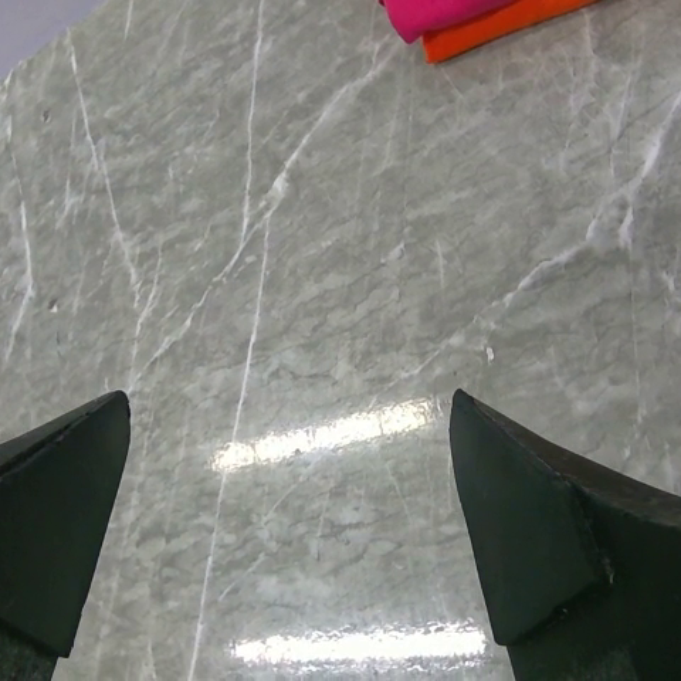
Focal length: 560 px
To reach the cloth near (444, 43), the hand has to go right.
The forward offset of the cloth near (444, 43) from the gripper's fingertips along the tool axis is 27cm.
